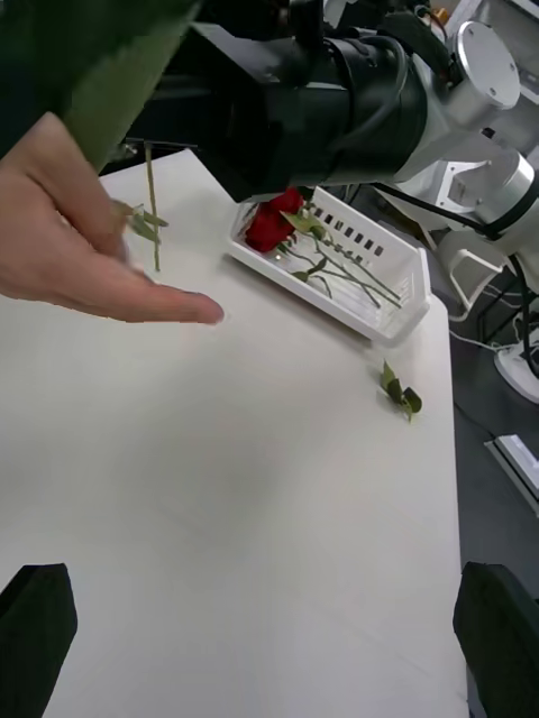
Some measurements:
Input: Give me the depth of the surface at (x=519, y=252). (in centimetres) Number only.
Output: 37.4
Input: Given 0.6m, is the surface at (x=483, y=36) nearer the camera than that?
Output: Yes.
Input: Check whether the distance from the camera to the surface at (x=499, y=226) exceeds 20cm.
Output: Yes.
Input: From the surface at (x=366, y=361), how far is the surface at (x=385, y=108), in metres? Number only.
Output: 0.510
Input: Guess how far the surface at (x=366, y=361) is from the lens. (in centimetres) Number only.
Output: 74.0
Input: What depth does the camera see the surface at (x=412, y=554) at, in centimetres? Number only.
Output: 49.8
